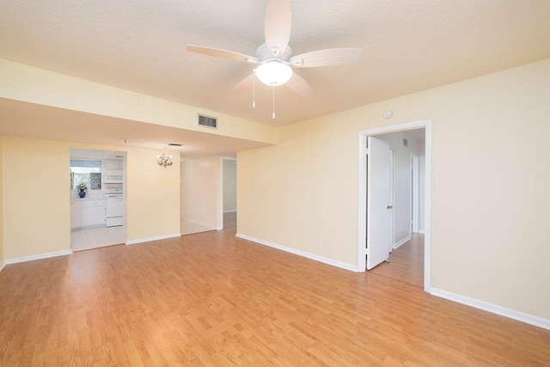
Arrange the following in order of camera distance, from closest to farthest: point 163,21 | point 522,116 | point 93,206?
point 163,21 → point 522,116 → point 93,206

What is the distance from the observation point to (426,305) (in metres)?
2.45

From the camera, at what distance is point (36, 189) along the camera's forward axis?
3.91 meters

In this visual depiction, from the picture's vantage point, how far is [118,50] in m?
1.84

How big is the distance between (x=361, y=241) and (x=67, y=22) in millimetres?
3958

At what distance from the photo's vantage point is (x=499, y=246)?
7.45ft

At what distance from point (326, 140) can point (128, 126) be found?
308 centimetres

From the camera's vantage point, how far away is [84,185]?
21.4ft

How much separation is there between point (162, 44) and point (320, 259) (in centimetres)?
370

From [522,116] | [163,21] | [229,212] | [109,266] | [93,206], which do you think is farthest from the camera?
[229,212]

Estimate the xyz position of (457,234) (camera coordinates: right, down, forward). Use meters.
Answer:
(2.19, 0.61, 2.53)

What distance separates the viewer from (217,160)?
6.39 meters

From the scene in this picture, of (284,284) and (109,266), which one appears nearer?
(284,284)

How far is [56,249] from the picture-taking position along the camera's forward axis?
4094mm

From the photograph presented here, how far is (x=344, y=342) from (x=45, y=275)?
4346 mm

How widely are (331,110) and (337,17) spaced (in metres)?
2.01

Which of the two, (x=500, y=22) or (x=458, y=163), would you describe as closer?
(x=500, y=22)

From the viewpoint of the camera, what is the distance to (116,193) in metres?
7.03

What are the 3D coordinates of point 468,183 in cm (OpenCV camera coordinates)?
(225, 0, 245)

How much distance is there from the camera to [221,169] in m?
6.38

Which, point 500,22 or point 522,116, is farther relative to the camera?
point 522,116

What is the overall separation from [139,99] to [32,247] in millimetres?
3719

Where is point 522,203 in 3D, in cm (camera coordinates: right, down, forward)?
(252, 20, 215)
